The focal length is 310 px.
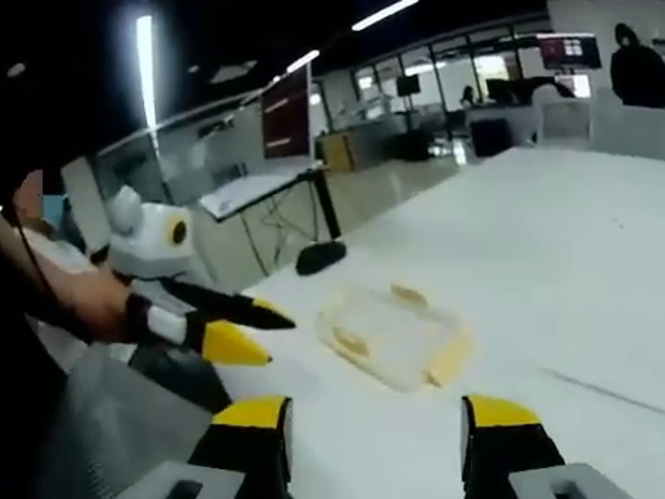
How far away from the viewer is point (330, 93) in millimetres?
5491

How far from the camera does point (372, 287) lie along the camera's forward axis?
45.1 centimetres

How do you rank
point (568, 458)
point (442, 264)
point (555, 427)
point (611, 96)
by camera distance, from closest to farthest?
1. point (568, 458)
2. point (555, 427)
3. point (442, 264)
4. point (611, 96)

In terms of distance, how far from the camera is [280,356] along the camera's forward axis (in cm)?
37.0

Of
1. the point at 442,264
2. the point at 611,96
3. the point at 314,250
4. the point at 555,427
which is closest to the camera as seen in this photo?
the point at 555,427

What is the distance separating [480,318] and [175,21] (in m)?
4.370

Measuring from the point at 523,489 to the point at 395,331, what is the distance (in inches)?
12.20

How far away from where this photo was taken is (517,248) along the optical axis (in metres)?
0.419

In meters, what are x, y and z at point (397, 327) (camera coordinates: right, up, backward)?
(0.076, -0.092, -0.355)

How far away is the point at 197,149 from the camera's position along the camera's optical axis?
527.5 cm

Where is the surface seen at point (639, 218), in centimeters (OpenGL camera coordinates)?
(54.3, 5.8, -35.3)

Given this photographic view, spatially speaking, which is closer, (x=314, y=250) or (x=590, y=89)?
(x=314, y=250)

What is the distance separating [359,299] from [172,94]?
5928 mm

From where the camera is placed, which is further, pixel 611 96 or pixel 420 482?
pixel 611 96

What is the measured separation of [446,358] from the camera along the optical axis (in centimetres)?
28.6

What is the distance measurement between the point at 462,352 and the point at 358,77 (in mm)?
6266

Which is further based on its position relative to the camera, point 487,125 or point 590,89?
point 487,125

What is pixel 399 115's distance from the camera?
5.175 m

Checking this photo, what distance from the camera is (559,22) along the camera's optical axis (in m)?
3.179

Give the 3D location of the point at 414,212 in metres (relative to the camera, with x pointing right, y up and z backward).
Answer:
(0.181, 0.083, -0.677)

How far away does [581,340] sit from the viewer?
229 millimetres

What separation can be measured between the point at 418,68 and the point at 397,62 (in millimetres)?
416

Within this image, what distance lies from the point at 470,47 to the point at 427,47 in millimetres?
811
